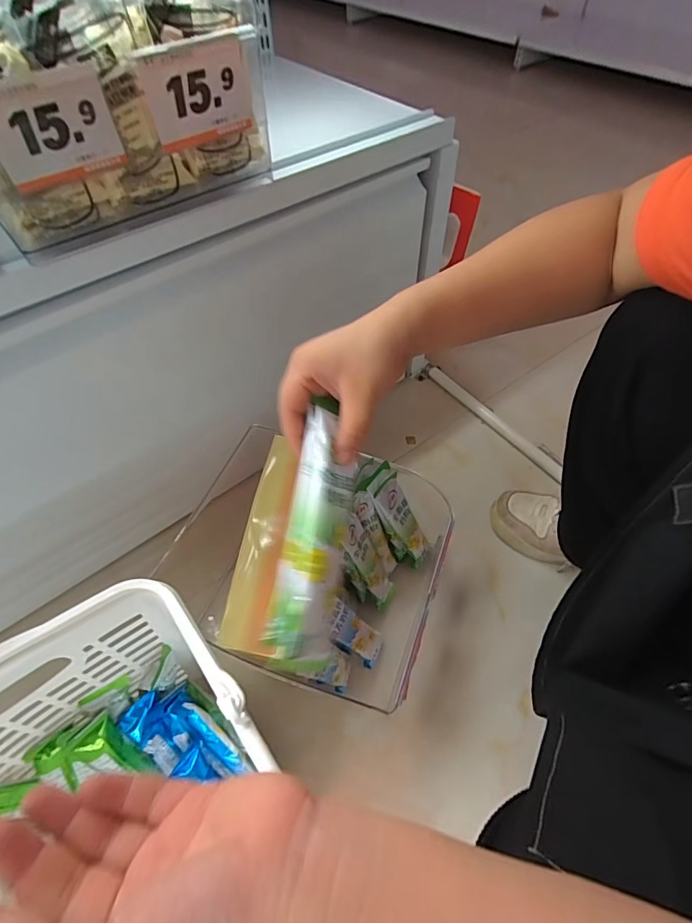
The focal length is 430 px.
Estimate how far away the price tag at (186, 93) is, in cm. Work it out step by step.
Edge pixels: (145, 103), (249, 73)
Physical size ≈ 8.4 cm
Apparent size = √((249 - 145)² + (103 - 73)²) = 108 px
Distance from the camera = focal length · physical size / apparent size = 430 · 8.4 / 108 = 33.4 cm
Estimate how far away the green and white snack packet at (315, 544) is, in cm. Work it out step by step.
Edge pixels: (336, 402), (286, 661)
Physical size ≈ 17.2 cm
Apparent size = √((336 - 286)² + (661 - 402)²) = 264 px
Distance from the camera = focal length · physical size / apparent size = 430 · 17.2 / 264 = 28.0 cm
